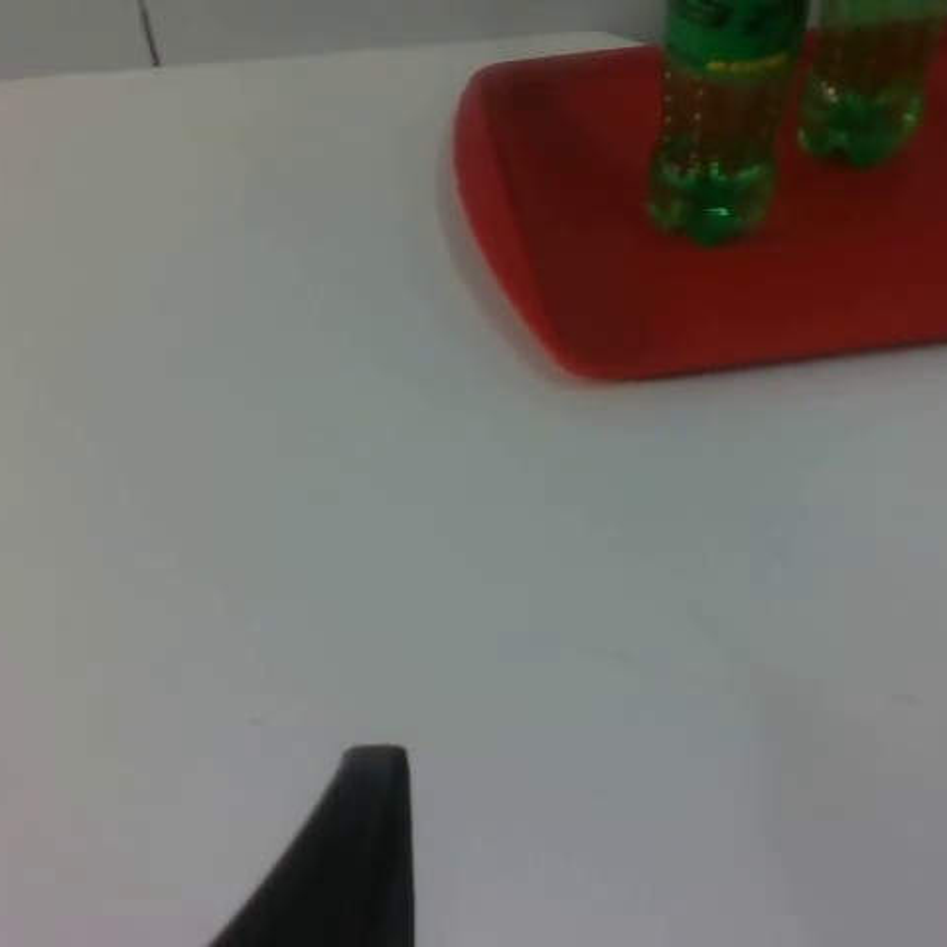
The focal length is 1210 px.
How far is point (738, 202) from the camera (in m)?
0.597
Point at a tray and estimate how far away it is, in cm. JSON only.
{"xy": [936, 245], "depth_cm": 60.7}
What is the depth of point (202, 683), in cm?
45.7
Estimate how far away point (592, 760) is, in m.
0.433
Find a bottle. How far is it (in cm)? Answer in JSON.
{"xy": [730, 48], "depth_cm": 52.2}
